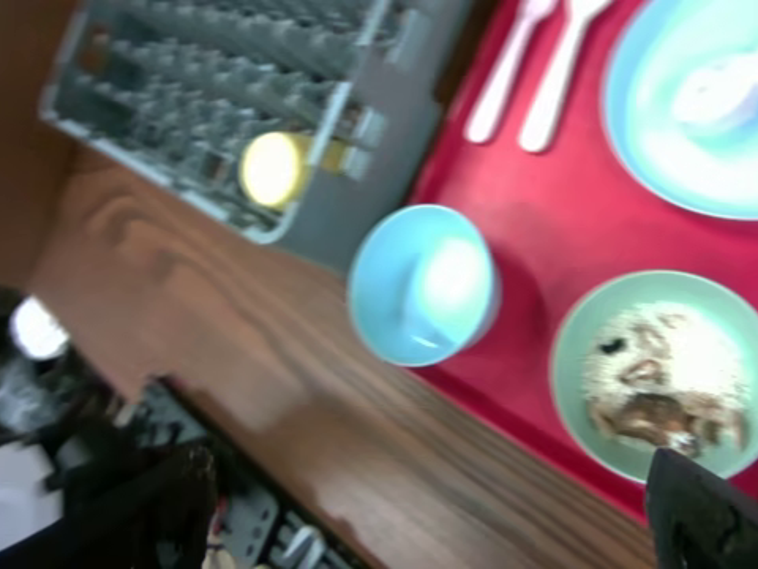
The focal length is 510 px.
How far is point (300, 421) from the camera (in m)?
0.47
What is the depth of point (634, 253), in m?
0.34
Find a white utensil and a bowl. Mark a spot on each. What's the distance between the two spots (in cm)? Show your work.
White utensil: at (506, 71), depth ≈ 41.0 cm
Bowl: at (425, 285), depth ≈ 41.8 cm
Gap across the image ≈ 18.3 cm
Depth gap = 41.8 - 41.0 = 0.8 cm
Distance = sqrt(gap across the image^2 + depth gap^2) = sqrt(18.3^2 + 0.8^2) = 18.3 cm
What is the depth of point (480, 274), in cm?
38.8
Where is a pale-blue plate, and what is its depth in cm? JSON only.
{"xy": [720, 174], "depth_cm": 32.4}
